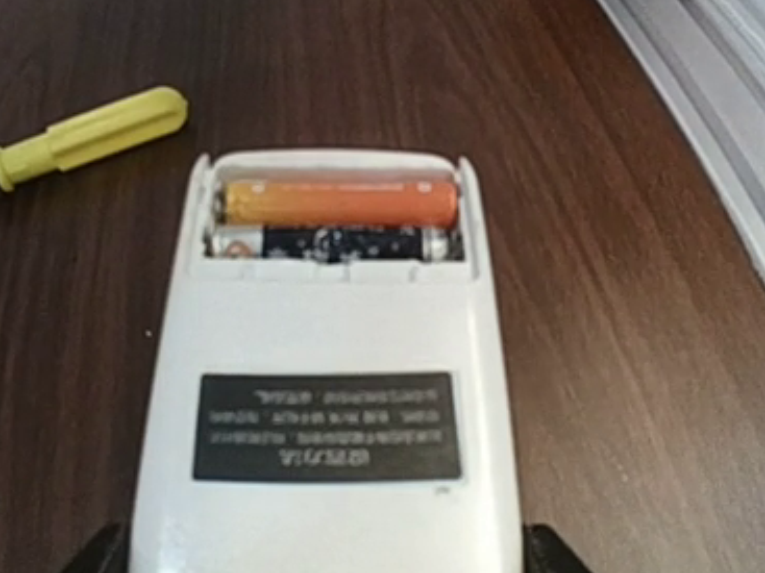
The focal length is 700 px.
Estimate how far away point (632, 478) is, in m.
0.160
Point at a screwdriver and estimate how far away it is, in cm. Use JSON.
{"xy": [142, 117], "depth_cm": 26.6}
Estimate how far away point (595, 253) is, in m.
0.210
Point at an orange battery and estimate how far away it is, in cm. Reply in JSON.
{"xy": [253, 201], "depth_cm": 12.5}
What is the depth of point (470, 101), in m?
0.266
